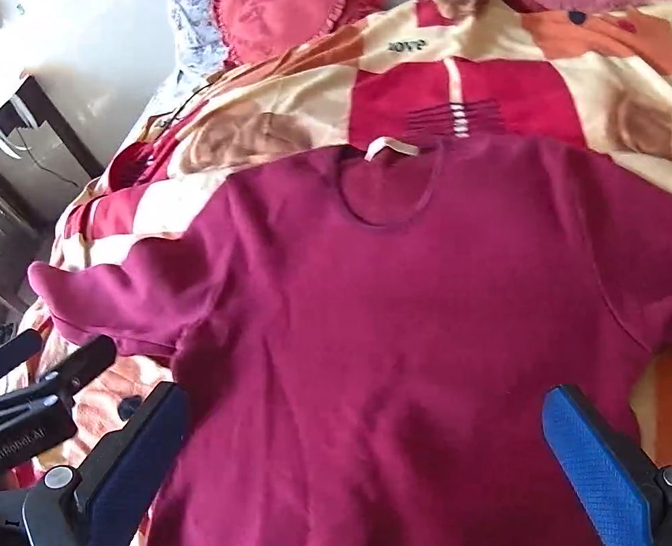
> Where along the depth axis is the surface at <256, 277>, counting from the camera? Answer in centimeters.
36.7 centimeters.
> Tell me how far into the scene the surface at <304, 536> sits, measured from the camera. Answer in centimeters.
23.7 centimeters.
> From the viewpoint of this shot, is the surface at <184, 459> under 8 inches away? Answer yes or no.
No.
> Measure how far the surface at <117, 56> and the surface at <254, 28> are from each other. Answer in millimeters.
961 millimeters.
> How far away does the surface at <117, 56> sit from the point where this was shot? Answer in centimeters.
131.3 centimeters.
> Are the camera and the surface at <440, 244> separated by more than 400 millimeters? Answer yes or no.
No.
